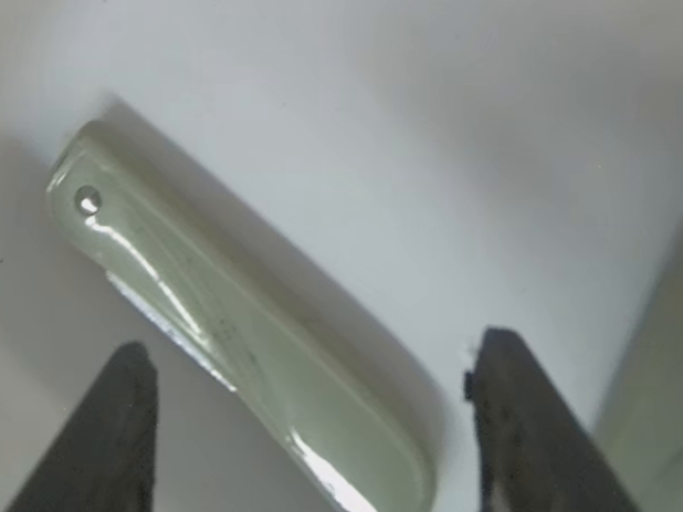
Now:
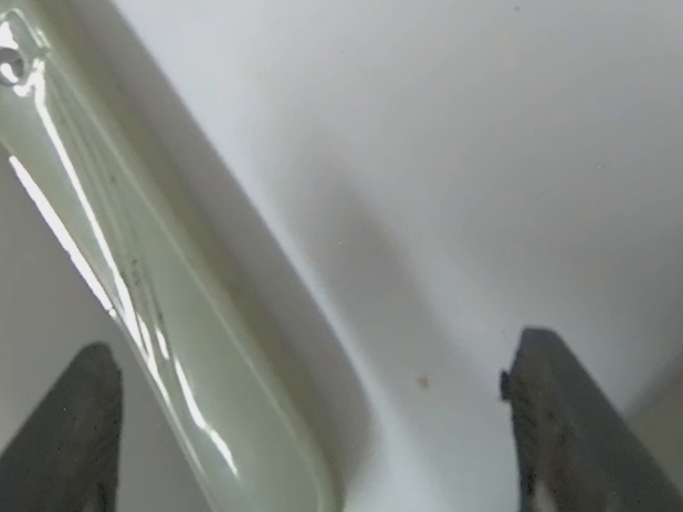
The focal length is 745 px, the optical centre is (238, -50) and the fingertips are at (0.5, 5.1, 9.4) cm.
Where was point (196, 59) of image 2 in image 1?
[229, 149]
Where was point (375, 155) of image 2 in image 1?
[384, 181]
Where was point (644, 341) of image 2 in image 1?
[637, 252]
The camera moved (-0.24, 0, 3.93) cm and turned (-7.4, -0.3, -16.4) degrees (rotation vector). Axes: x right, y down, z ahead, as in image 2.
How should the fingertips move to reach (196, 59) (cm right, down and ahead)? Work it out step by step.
Same point in image 1: (229, 149)
Lens distortion: small, but non-square pixels can throw off triangulation
Depth ≈ 13.2 cm
Right of the camera = (x − centre x) × depth / focal length = (196 − 238) × 13.2 / 745 = -0.7 cm
Down from the camera = (y − centre y) × depth / focal length = (59 − (-50)) × 13.2 / 745 = 1.9 cm
From the fingertips = (right, down, depth) − fingertips = (-0.7, 1.9, 13.2) − (0.5, 5.1, 9.4) = (-1.2, -3.2, 3.8) cm
Is that point where the fingertips would close? no
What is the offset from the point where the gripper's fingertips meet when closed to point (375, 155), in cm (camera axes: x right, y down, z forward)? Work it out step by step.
Same point in image 1: (384, 181)
Lens distortion: small, but non-square pixels can throw off triangulation
Depth ≈ 12.8 cm
Right of the camera ≈ 2.3 cm
Down from the camera ≈ 3.3 cm
From the fingertips = (right, down, depth) − fingertips = (2.3, 3.3, 12.8) − (0.5, 5.1, 9.4) = (1.8, -1.8, 3.4) cm
Is that point where the fingertips would close? no
